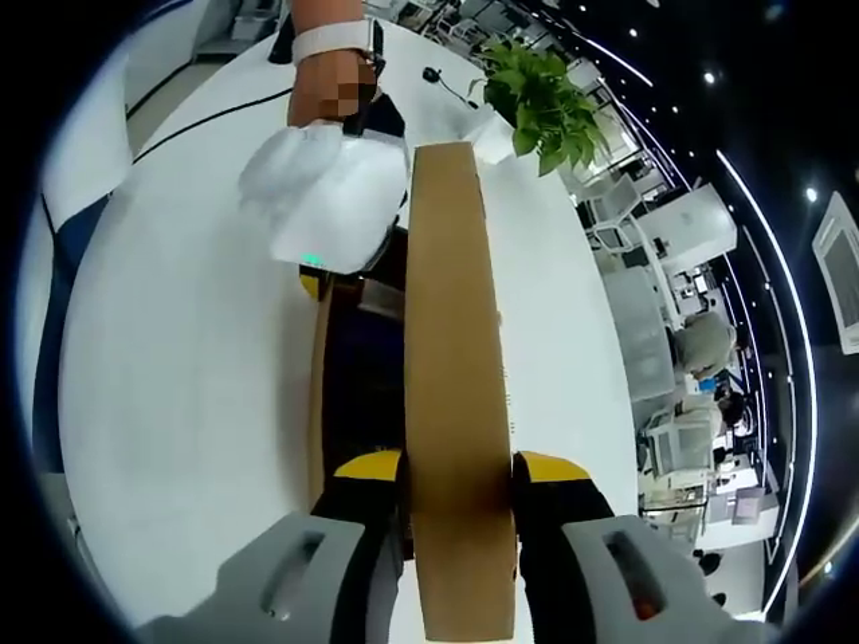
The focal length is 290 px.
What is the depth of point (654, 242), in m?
3.356
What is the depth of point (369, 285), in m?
0.249
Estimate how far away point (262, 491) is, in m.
0.182
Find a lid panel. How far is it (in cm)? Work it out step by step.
Pixel: (457, 349)
Endpoints: (405, 395), (504, 390)
Span in pixels = sqrt((504 - 405)^2 + (395 - 390)^2) = 99 px
Real span ≈ 4.1 cm
Distance from the camera = focal length * real span / span in pixels = 290 * 4.1 / 99 = 12.0 cm
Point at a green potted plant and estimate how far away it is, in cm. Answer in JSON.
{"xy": [544, 114], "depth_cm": 42.7}
